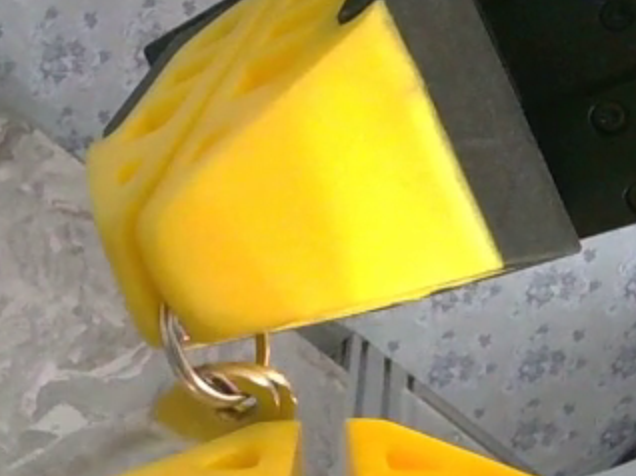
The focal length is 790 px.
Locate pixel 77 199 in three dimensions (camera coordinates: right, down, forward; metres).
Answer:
(-0.189, -0.031, 0.613)

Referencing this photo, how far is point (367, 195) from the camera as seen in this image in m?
0.085

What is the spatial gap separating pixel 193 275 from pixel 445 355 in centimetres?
71.6

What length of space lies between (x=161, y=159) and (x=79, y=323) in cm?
46.8

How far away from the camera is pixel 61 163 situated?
0.629 m

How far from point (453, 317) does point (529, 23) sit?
63.5cm

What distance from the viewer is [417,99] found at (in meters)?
0.086

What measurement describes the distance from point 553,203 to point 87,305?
47.4 centimetres

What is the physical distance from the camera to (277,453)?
82mm

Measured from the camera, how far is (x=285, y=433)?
87 millimetres

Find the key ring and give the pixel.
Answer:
(195, 359)

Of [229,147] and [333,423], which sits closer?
[229,147]

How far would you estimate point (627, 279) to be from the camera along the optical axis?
0.713 m

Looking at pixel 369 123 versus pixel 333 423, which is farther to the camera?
pixel 333 423

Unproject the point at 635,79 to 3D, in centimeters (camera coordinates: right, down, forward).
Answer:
(5.3, -2.7, 12.9)

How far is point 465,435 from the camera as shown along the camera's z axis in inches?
30.81

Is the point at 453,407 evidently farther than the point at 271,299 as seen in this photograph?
Yes

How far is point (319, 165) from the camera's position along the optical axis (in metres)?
0.084
